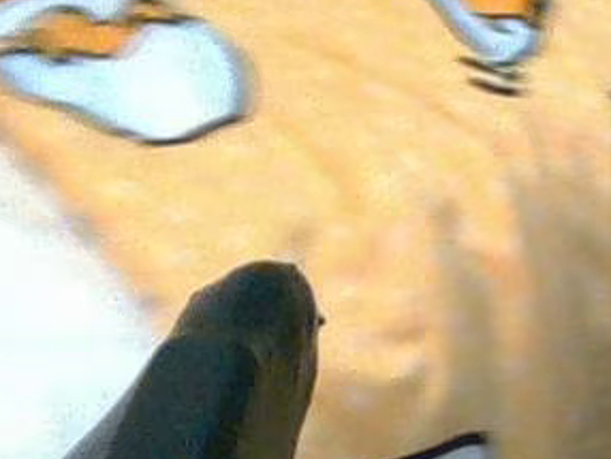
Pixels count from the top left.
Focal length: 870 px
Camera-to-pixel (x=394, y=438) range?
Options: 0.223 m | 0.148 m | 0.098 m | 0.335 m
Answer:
0.335 m
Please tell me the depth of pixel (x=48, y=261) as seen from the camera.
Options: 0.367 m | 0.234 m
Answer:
0.367 m
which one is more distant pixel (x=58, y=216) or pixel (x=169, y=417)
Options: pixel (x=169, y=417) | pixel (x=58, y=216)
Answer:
pixel (x=58, y=216)
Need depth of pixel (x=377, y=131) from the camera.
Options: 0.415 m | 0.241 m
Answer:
0.415 m
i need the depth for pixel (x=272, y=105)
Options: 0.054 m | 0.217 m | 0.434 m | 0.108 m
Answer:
0.434 m
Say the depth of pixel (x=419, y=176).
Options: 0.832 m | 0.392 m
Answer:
0.392 m
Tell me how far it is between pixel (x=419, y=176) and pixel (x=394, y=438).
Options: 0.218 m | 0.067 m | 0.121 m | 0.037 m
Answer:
0.121 m
